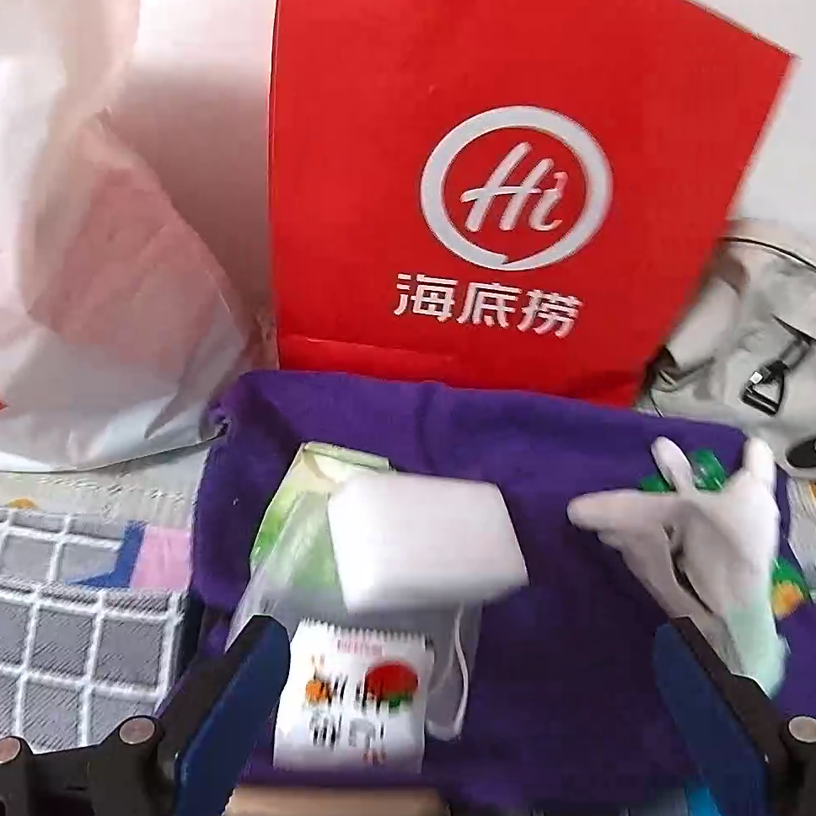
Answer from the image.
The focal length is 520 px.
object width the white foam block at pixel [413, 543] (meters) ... 0.055
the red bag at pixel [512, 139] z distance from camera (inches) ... 7.3
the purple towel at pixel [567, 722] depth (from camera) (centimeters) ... 22.7
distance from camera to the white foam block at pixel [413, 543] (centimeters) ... 20.1
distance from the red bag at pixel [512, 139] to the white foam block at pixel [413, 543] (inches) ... 6.9
